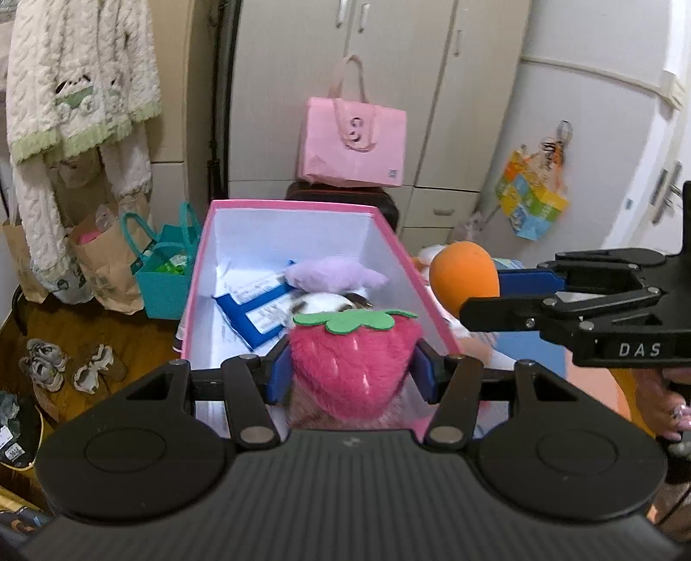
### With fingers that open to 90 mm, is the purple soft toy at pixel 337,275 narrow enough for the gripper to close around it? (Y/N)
Y

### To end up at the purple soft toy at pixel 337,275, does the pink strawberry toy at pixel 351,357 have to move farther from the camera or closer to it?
Farther

